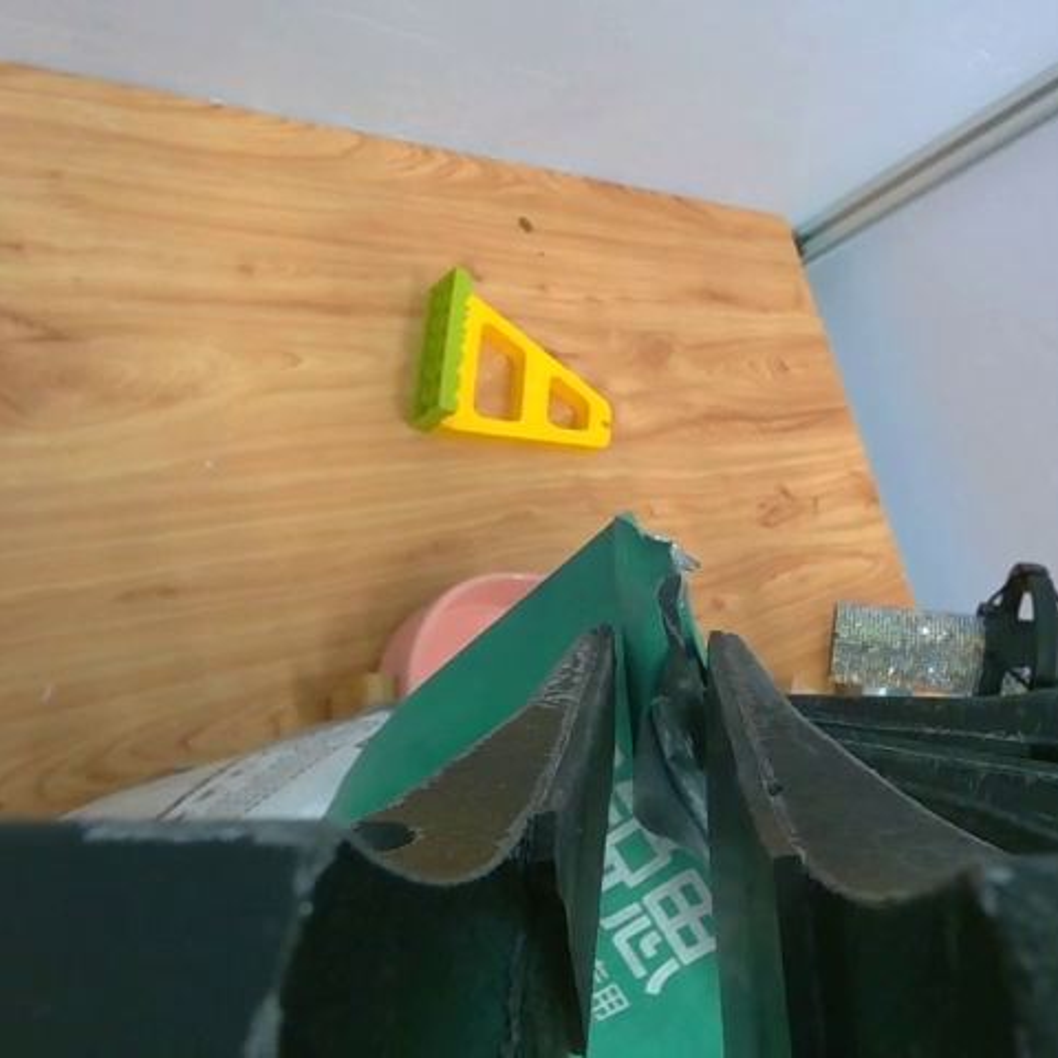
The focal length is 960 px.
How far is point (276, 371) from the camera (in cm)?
49.2
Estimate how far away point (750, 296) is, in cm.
82.8
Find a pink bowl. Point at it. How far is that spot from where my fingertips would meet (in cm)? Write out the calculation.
Where the fingertips would meet: pixel (658, 649), depth: about 14.9 cm
Pink bowl: pixel (439, 629), depth: about 47.4 cm
Forward = object depth - fingertip depth = 47.4 - 14.9 = 32.5 cm
Right of the fingertips: about -11.2 cm
Down from the fingertips: about 2.8 cm
Straight-line distance = sqrt(forward^2 + right^2 + down^2) = sqrt(32.5^2 + (-11.2)^2 + 2.8^2) = 34.5 cm
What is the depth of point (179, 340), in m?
0.460
